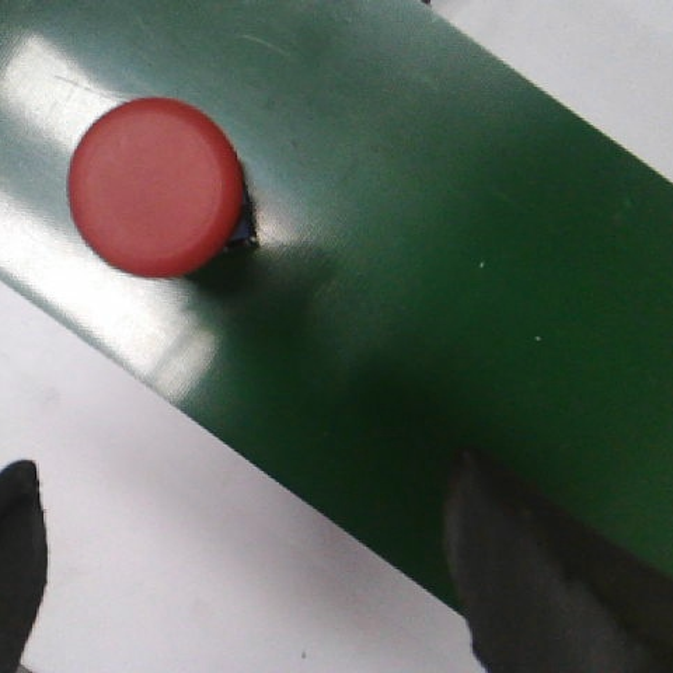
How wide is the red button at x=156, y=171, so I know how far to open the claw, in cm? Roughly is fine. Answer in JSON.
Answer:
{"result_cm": 3}
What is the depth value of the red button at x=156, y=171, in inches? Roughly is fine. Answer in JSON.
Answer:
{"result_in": 5}
